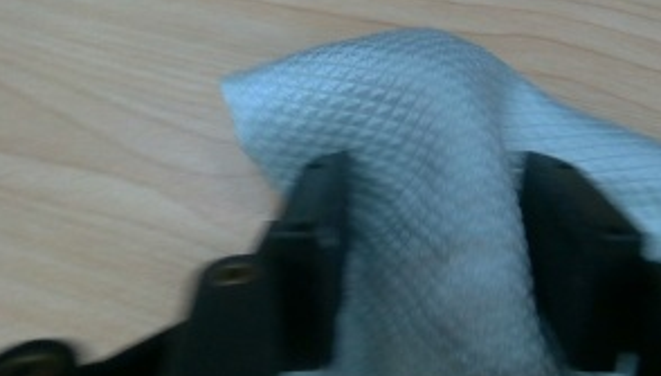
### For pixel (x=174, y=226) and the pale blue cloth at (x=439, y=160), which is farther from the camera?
pixel (x=174, y=226)

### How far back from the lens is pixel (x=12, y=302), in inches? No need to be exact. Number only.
4

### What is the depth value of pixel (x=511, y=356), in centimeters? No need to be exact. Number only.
8

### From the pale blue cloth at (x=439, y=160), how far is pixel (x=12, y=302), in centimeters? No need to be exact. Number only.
10

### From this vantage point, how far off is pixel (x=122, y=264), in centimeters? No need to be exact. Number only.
11

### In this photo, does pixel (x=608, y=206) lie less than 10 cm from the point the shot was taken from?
yes

